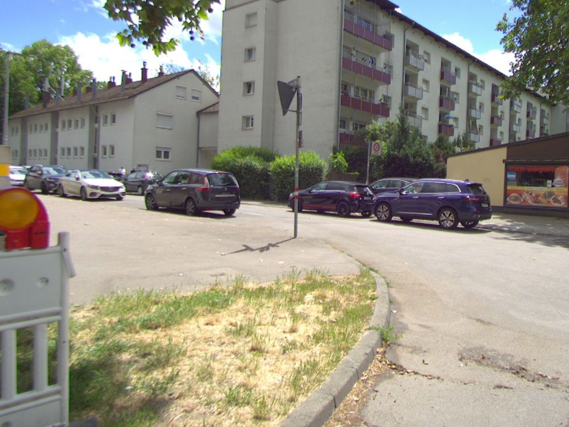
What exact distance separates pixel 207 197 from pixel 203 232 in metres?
5.38

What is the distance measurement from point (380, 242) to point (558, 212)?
1458 centimetres

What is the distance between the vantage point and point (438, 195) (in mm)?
16065

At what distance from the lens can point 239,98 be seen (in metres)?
40.2

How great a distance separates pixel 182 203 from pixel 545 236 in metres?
12.6

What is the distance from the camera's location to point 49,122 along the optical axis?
54.1m

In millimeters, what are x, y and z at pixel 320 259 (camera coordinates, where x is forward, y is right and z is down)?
(8647, 666, 797)

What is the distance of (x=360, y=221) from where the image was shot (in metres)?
16.5

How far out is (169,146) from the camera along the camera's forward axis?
43.9m

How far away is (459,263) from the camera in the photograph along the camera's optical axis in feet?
28.7

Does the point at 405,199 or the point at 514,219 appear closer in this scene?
the point at 405,199

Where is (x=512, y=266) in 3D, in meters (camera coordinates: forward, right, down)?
(8.50, 4.21, 0.95)

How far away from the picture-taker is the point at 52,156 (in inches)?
2147

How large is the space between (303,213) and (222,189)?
411 centimetres

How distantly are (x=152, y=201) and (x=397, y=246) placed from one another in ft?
36.4

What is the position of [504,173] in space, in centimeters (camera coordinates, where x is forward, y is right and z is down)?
(2374, 1147, -199)

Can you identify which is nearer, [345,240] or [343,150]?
[345,240]

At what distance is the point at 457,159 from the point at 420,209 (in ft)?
34.5

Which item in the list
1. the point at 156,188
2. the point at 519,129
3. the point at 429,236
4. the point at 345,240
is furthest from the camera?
the point at 519,129

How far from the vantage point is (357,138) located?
113ft

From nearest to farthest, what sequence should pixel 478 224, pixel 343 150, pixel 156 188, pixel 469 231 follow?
pixel 469 231, pixel 478 224, pixel 156 188, pixel 343 150

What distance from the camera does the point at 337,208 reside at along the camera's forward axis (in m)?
19.5

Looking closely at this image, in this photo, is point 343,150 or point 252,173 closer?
point 252,173
